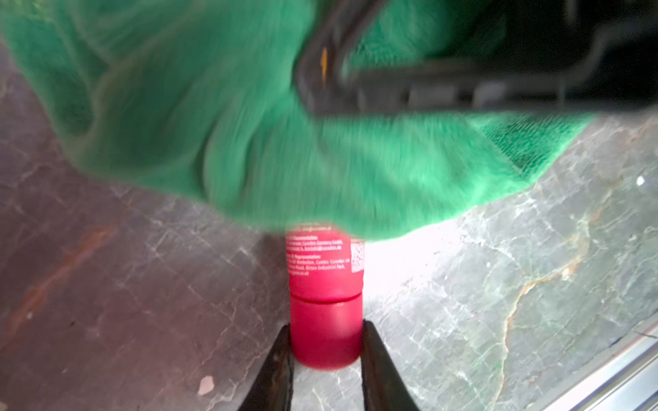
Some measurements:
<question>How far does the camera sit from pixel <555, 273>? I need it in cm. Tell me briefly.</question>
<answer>12.9 cm.</answer>
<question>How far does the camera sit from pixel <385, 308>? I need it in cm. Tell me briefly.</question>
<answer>11.5 cm.</answer>
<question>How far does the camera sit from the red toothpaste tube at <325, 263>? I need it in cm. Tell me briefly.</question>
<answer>7.6 cm.</answer>
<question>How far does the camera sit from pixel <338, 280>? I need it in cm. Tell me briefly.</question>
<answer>7.6 cm.</answer>
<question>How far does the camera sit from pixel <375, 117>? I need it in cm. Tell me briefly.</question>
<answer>6.7 cm.</answer>
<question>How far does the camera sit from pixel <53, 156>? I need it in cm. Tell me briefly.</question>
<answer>9.0 cm.</answer>
